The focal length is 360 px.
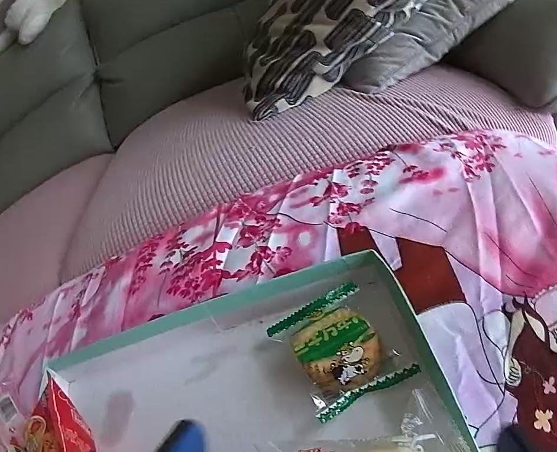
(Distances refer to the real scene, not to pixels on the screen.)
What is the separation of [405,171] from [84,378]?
1.169 feet

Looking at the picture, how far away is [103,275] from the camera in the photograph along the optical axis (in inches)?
14.96

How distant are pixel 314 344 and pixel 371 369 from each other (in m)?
0.037

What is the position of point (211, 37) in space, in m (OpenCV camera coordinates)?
(-0.185, -0.483, 0.824)

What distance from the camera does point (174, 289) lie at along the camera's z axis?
30.9cm

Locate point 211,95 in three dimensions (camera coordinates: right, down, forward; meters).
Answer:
(-0.153, -0.290, 0.754)

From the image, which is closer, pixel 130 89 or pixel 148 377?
pixel 148 377

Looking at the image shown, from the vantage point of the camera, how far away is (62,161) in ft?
2.847

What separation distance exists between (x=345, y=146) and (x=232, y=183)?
0.139m

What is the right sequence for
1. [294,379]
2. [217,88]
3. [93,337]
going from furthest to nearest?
[217,88] > [93,337] > [294,379]

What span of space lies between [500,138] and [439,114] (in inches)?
4.16

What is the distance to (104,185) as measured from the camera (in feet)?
1.938

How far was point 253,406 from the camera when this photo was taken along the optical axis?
20.3 centimetres

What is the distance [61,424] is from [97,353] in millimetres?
83

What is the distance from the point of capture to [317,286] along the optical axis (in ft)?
0.802

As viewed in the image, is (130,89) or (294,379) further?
(130,89)

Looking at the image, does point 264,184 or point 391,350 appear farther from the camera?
point 264,184

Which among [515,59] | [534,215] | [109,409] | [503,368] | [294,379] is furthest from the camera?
[515,59]

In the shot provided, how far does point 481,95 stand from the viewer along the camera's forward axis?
0.473 meters

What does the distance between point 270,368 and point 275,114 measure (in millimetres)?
389

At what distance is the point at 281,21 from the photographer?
1.642 feet

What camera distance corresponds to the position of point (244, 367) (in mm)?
228

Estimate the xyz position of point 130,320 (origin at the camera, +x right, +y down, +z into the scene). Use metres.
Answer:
(-0.134, 0.076, 0.298)
